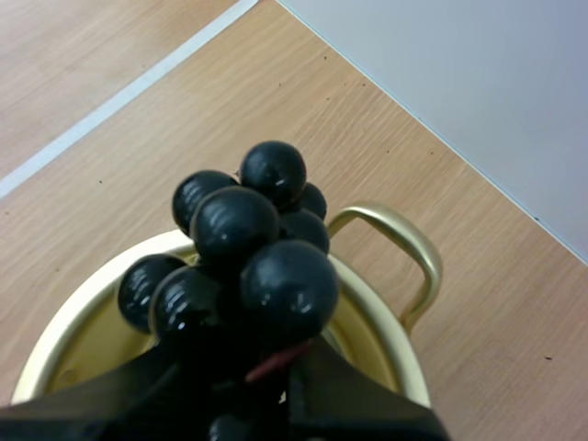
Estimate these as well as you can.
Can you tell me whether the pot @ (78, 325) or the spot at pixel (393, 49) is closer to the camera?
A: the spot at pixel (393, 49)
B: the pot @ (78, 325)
B

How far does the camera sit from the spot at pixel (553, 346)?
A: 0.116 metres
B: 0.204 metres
B

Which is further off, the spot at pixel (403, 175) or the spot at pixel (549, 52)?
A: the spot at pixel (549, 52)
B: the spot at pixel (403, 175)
B

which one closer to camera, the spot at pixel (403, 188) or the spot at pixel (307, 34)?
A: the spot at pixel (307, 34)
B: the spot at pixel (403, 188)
B

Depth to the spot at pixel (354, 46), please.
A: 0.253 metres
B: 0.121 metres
A

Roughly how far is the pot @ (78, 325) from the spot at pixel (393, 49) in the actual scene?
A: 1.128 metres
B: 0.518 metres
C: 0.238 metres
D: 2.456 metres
C

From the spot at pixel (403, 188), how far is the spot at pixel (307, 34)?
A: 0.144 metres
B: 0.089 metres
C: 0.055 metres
A

